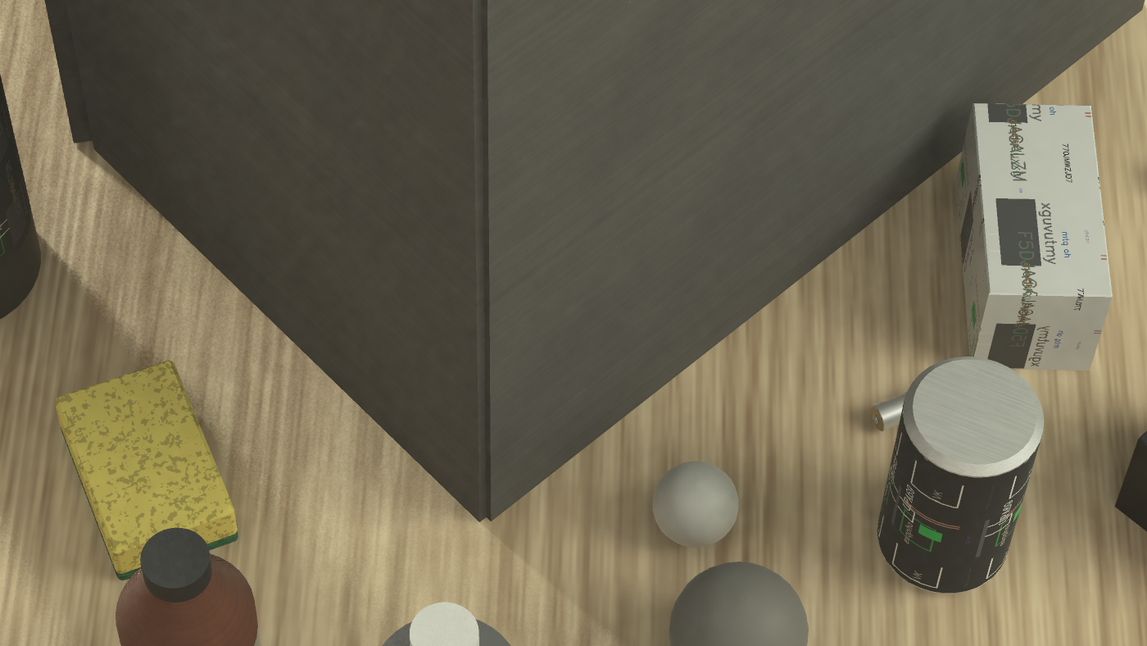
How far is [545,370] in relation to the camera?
1.392m

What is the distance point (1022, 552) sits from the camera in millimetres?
1461

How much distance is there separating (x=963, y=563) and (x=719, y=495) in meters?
0.123

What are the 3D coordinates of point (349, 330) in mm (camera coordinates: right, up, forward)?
(-111, -4, 1446)

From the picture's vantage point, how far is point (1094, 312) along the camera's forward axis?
1.476m

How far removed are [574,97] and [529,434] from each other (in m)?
0.249

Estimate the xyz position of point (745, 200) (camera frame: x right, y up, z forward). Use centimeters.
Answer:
(8.5, 6.0, 143.1)

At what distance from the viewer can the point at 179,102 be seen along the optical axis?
1.442m

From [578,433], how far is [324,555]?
141 millimetres

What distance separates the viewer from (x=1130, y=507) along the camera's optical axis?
146.5 cm

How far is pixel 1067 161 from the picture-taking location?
4.952ft

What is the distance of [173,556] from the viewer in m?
1.264

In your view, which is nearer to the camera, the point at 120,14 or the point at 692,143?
the point at 692,143

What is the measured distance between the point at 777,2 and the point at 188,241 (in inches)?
15.65

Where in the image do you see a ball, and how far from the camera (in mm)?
(695, 504), 1426 mm

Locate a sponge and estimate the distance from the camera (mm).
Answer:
(144, 463), 1444 mm

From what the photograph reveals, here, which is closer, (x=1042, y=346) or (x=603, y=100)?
(x=603, y=100)

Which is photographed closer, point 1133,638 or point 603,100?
point 603,100

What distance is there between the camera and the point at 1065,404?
1510mm
